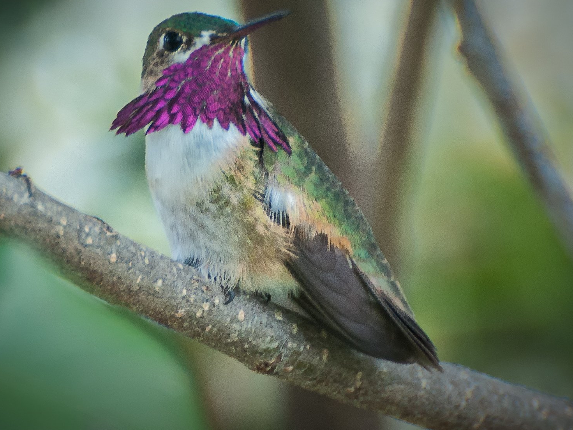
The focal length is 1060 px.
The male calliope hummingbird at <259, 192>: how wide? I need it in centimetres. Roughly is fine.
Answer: 3 cm
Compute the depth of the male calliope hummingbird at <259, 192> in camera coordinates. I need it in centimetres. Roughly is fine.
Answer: 16 cm
